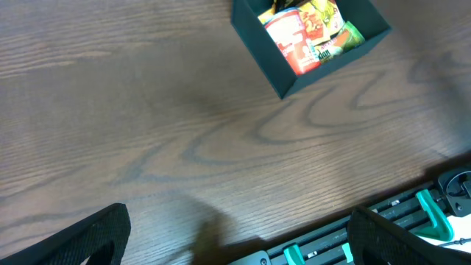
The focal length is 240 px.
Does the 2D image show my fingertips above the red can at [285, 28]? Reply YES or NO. NO.
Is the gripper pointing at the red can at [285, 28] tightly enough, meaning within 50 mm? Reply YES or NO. NO
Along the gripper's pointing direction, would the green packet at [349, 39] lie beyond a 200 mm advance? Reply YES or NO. YES
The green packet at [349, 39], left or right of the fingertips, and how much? 20 cm right, roughly.
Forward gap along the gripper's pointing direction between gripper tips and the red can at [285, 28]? About 36 cm.
